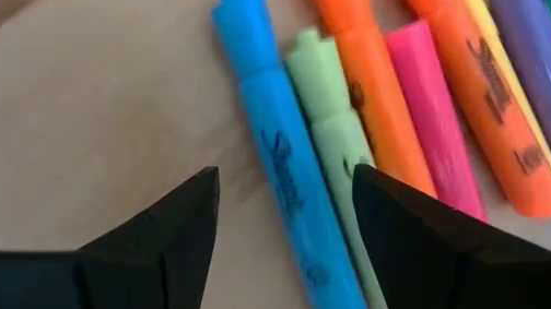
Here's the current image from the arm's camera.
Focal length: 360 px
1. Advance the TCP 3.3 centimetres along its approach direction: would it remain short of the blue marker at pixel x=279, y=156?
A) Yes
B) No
B
